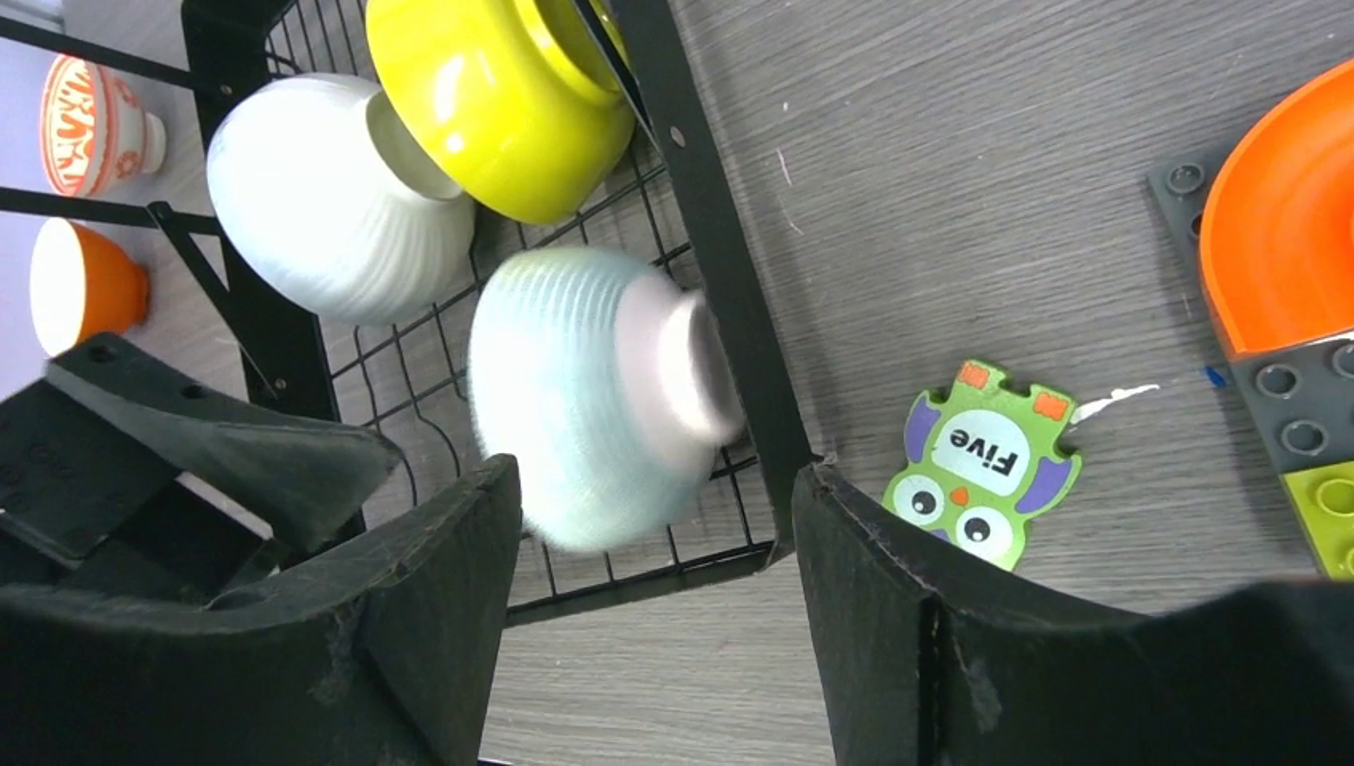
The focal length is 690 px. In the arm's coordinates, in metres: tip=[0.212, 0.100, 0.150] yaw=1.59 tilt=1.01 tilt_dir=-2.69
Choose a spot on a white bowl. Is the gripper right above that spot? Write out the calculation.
White bowl: at (345, 216)
Going straight down, the gripper lands at: (861, 438)
Gap right in the picture ≈ -0.177 m
Gap up in the picture ≈ 0.089 m
Picture right, in the arm's axes = (cos(yaw), sin(yaw)) = (cos(1.59), sin(1.59)) = (-0.019, 1.000)
Picture up, in the arm's axes = (-sin(yaw), cos(yaw)) = (-1.000, -0.019)
Move = gap right × picture right + gap up × picture up = -0.177 × (-0.019, 1.000) + 0.089 × (-1.000, -0.019) = (-0.086, -0.179) m
New position = tip + move = (0.212, 0.100) + (-0.086, -0.179) = (0.126, -0.079) m
Distance to move = √((-0.086)² + (-0.179)²) = 0.199 m
Lined up (within 0.02 m)? 0.199 ≥ 0.02, so no
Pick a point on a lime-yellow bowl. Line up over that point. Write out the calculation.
Lime-yellow bowl: at (514, 112)
Going straight down, the gripper lands at: (861, 438)
Gap right in the picture ≈ -0.090 m
Gap up in the picture ≈ 0.115 m
Picture right, in the arm's axes = (cos(yaw), sin(yaw)) = (cos(1.59), sin(1.59)) = (-0.019, 1.000)
Picture up, in the arm's axes = (-sin(yaw), cos(yaw)) = (-1.000, -0.019)
Move = gap right × picture right + gap up × picture up = -0.090 × (-0.019, 1.000) + 0.115 × (-1.000, -0.019) = (-0.113, -0.092) m
New position = tip + move = (0.212, 0.100) + (-0.113, -0.092) = (0.099, 0.008) m
Distance to move = √((-0.113)² + (-0.092)²) = 0.146 m
Lined up before moving (within 0.02 m)? 0.146 ≥ 0.02, so no
